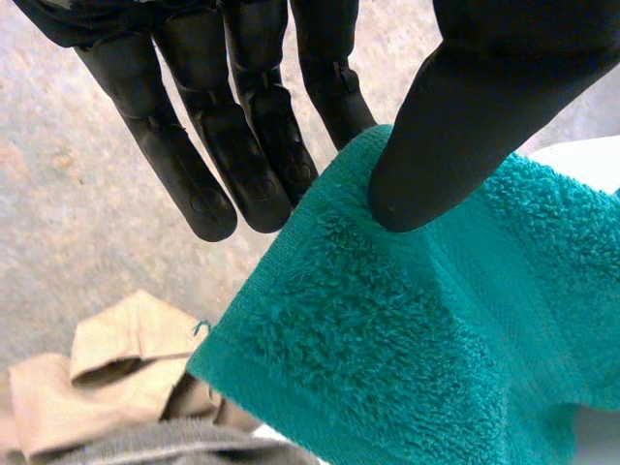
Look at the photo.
* **the spot at pixel [31, 311] to the beige cloth at [108, 368] straight line (centimeters):** 19.5
* **the grey cloth at [156, 447] depth (centimeters):** 27.9
* **depth of the spot at pixel [146, 339] (centimeters):** 42.3
* **the spot at pixel [382, 20] ↔ the grey cloth at [156, 447] distance (centimeters):** 72.0
